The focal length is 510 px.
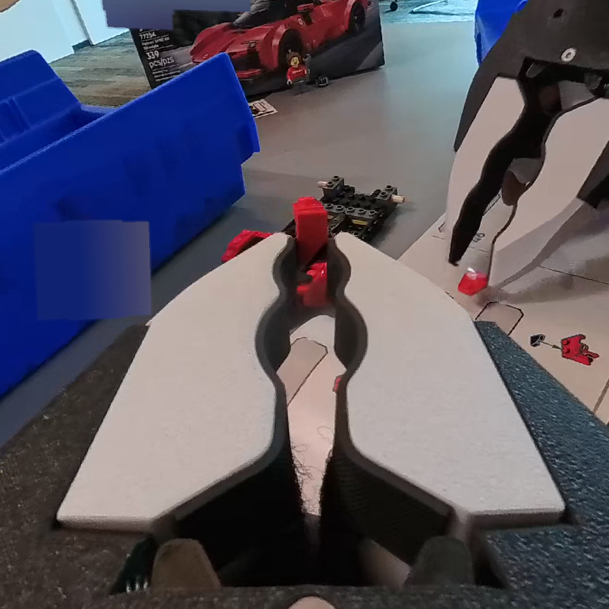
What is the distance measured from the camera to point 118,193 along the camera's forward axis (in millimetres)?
281

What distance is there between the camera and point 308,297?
9.91 inches

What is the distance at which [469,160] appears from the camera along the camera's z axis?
24.8cm

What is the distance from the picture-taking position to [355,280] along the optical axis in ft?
0.351

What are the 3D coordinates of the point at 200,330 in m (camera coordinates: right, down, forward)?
(-0.019, 0.004, 0.095)

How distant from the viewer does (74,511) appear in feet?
0.220

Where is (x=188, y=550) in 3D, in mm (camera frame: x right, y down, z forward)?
(-14, 28, 62)

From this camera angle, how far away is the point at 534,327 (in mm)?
235

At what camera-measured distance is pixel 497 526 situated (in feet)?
0.211

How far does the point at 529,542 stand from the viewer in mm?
62

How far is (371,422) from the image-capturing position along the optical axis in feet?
0.253
